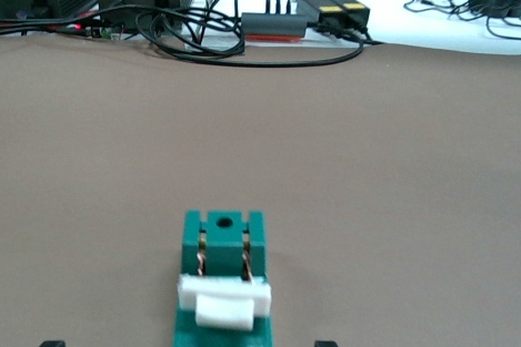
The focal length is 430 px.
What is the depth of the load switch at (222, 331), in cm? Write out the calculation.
Actual size ≈ 4.3 cm
Edge pixels: (173, 331), (272, 331)
Apparent size = 272 - 173 = 99 px
Depth = focal length · actual size / apparent size = 430 · 4.3 / 99 = 18.7 cm
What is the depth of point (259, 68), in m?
0.520
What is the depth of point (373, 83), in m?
0.489
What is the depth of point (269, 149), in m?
0.370
